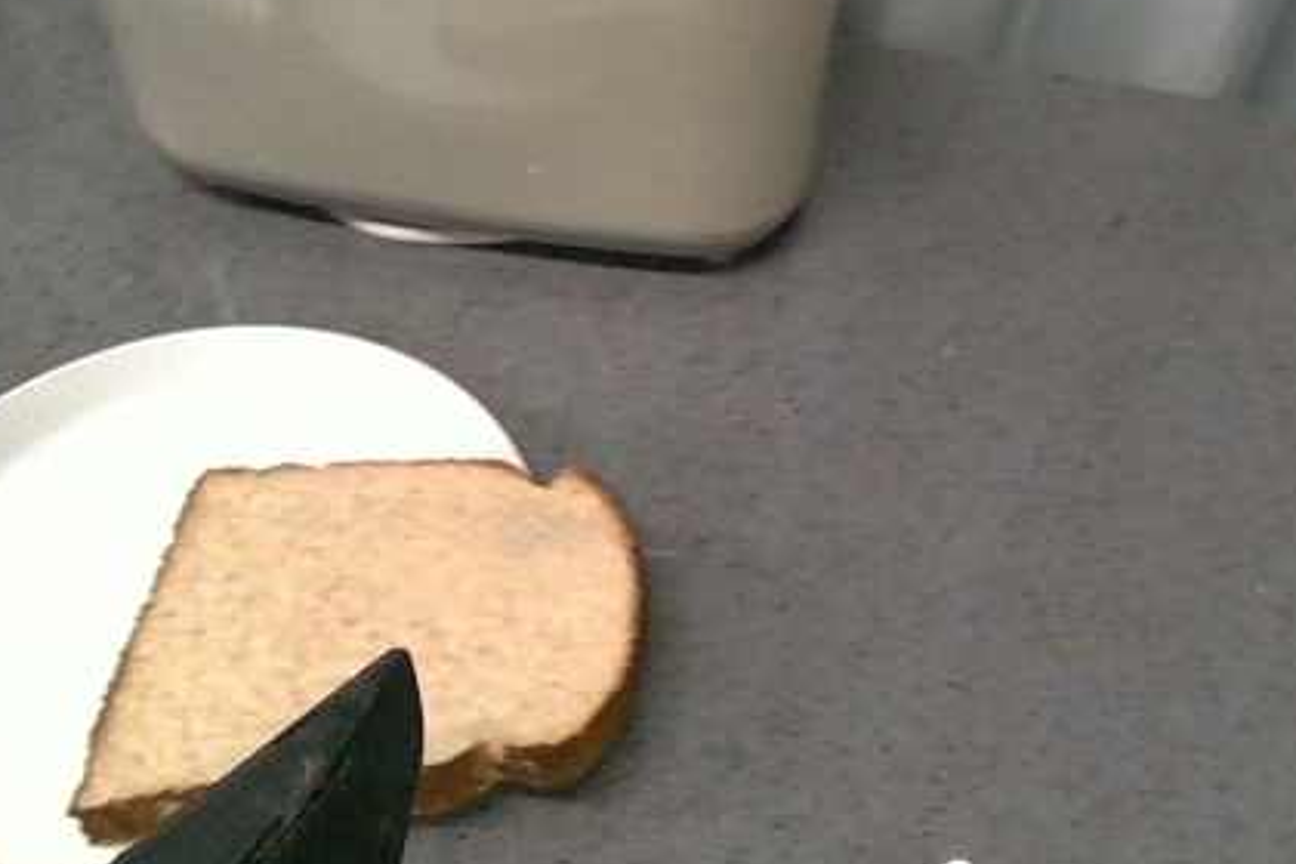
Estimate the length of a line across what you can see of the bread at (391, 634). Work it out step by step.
Actual size ~ 13.3 cm
Opposite edges: (120, 659), (640, 613)
Size in pixels = sqrt((640 - 120)**2 + (659 - 613)**2) = 522 px
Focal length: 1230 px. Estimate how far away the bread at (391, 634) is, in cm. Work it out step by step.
Distance = focal length * actual size / size in pixels = 1230 * 13.3 / 522 = 31.3 cm
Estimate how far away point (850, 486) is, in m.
0.405
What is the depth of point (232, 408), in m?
0.389
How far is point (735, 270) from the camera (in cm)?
46.8
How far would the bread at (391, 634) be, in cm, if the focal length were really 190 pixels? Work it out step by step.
Distance = focal length * actual size / size in pixels = 190 * 13.3 / 522 = 4.8 cm
